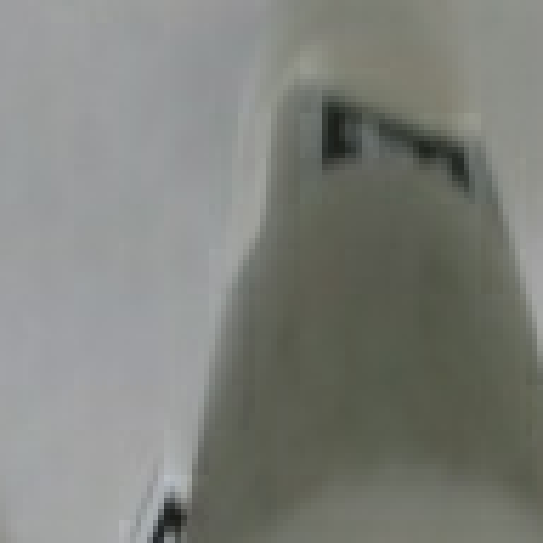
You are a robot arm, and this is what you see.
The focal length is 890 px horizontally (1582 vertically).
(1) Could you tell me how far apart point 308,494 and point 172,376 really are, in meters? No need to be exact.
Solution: They're about 0.10m apart.
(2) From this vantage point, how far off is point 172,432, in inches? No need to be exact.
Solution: 7in from the camera.
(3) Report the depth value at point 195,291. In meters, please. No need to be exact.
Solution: 0.17m.
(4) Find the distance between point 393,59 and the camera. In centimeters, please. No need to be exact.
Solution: Estimated at 15cm.
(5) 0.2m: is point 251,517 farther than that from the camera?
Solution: Nope.
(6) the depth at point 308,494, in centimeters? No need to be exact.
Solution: That's 7cm.
